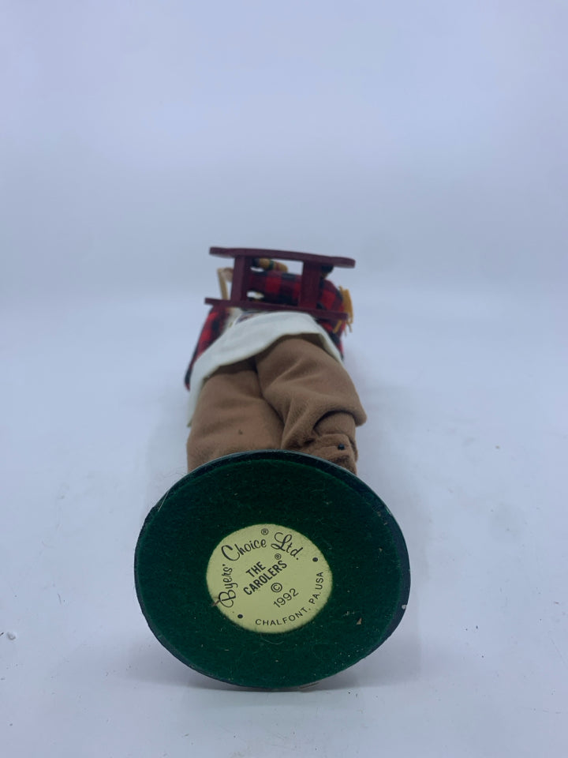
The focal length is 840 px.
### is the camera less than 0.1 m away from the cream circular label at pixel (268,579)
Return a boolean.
false

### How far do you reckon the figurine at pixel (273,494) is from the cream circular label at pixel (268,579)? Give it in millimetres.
30 mm

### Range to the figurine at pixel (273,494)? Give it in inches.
10.3 in

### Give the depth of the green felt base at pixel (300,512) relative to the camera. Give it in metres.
0.265 m

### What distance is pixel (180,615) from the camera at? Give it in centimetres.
27.4 cm

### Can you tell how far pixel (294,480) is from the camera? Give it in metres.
0.261 m

